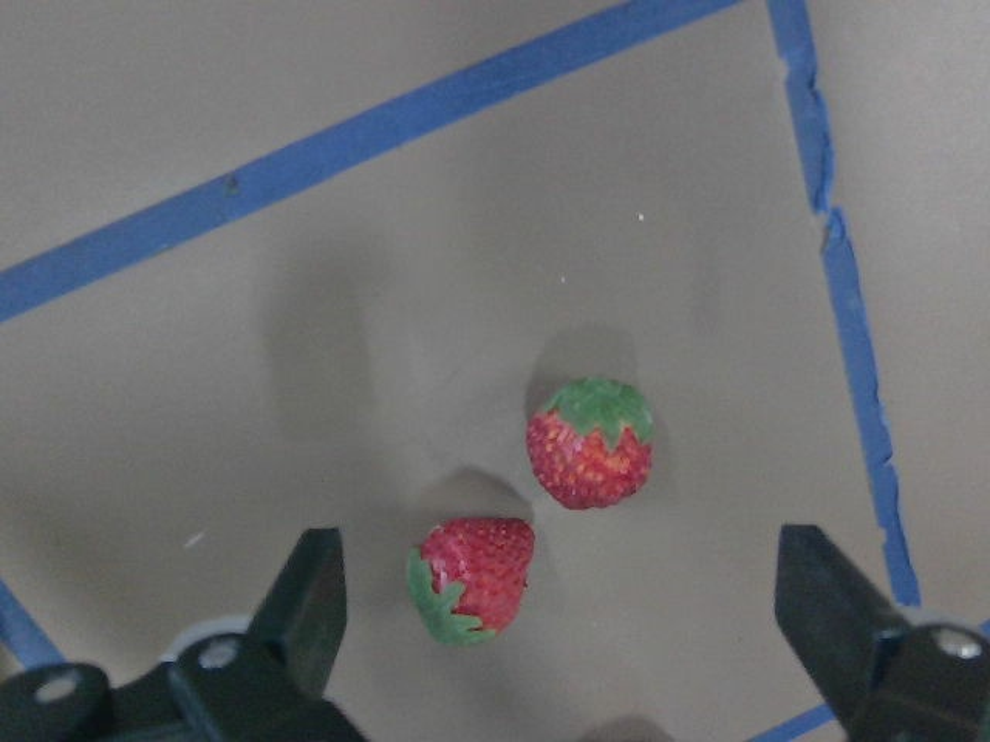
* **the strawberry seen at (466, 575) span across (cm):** 3.0
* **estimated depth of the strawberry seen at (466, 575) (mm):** 175
